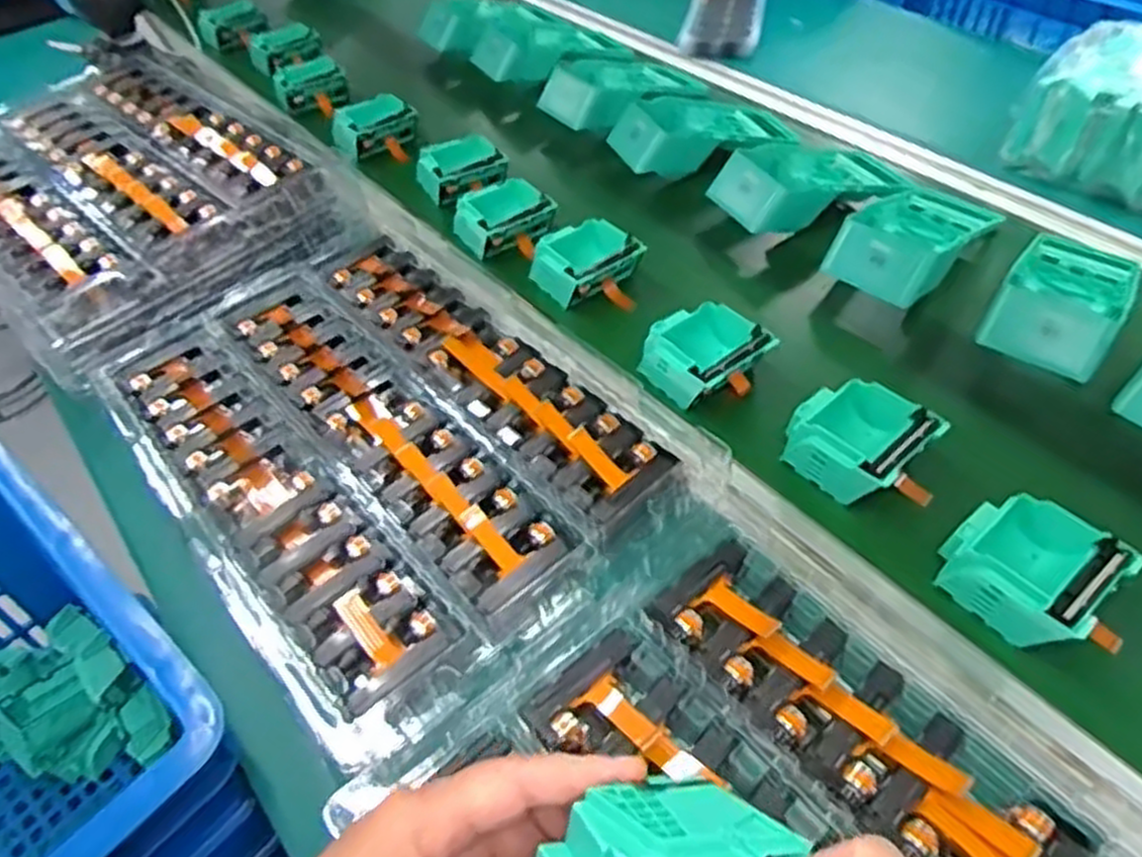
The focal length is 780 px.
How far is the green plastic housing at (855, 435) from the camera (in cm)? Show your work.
Endpoints: (785, 430), (948, 430)
True size ≈ 10.6 cm
Size in pixels = 948 - 785 = 163 px
Distance = focal length × true size / size in pixels = 780 × 10.6 / 163 = 50.7 cm
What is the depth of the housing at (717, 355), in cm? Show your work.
Endpoints: (736, 311), (663, 393)
True size ≈ 7.9 cm
Size in pixels = √((736 - 663)² + (393 - 311)²) = 110 px
Distance = focal length × true size / size in pixels = 780 × 7.9 / 110 = 56.0 cm
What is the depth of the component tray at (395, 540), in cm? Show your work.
Endpoints: (247, 287), (519, 665)
True size ≈ 30.9 cm
Size in pixels = √((519 - 247)² + (665 - 287)²) = 466 px
Distance = focal length × true size / size in pixels = 780 × 30.9 / 466 = 51.7 cm
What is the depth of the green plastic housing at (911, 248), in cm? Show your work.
Endpoints: (819, 269), (1004, 219)
True size ≈ 16.1 cm
Size in pixels = √((1004 - 819)² + (269 - 219)²) = 192 px
Distance = focal length × true size / size in pixels = 780 × 16.1 / 192 = 65.4 cm
